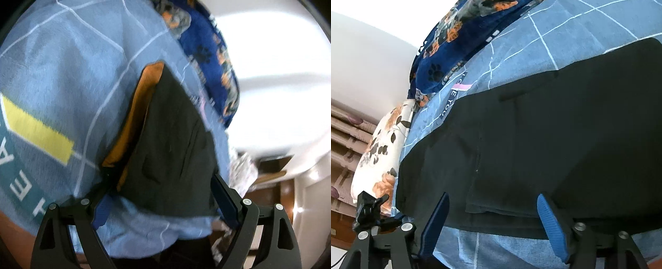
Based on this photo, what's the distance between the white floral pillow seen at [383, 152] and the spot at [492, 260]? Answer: 763 mm
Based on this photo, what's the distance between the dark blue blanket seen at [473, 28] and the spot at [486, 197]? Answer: 434 mm
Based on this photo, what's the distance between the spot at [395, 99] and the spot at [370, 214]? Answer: 776 mm
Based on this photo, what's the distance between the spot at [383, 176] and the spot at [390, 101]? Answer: 515 mm
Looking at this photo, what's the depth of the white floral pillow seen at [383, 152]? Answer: 654 mm
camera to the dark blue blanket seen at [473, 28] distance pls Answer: 386 mm
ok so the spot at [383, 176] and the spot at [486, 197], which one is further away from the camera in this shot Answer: The spot at [383, 176]
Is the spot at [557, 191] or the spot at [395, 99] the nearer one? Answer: The spot at [557, 191]
